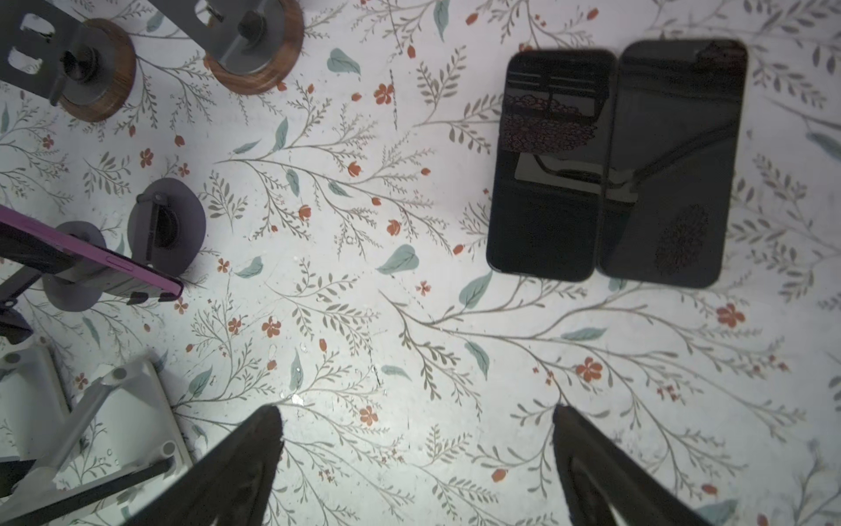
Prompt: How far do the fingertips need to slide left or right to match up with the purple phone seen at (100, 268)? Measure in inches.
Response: left: 8.5in

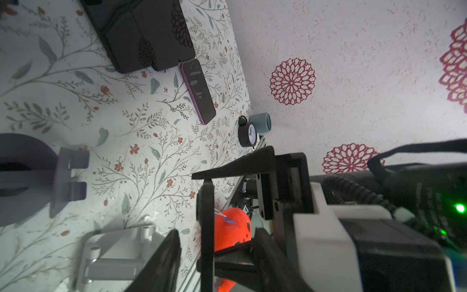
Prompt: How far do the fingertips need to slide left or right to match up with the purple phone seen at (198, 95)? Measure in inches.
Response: left: 1.9in

